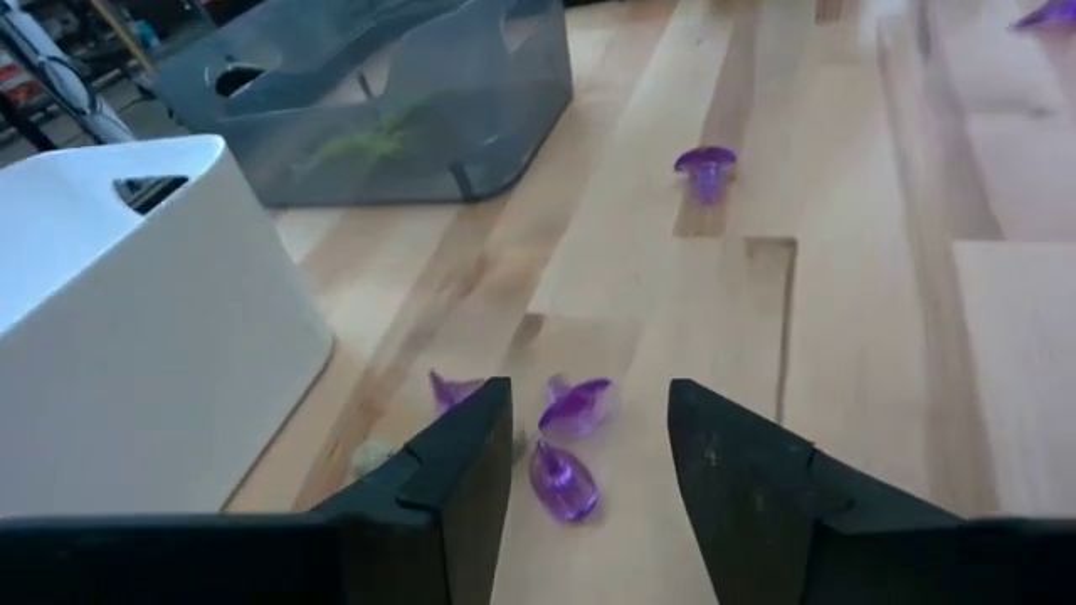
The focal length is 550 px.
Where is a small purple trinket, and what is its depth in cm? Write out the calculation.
Position in the image: (562, 479)
Opposite edges: (535, 449), (588, 515)
Size in the image = sqrt((588 - 535)^2 + (515 - 449)^2) = 85 px
True size ≈ 2.3 cm
Distance = focal length * true size / size in the image = 550 * 2.3 / 85 = 14.9 cm
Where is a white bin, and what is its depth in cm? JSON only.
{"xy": [165, 338], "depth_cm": 14.6}
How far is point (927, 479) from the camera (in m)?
0.122
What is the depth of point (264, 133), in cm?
26.6
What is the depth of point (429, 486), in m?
0.064
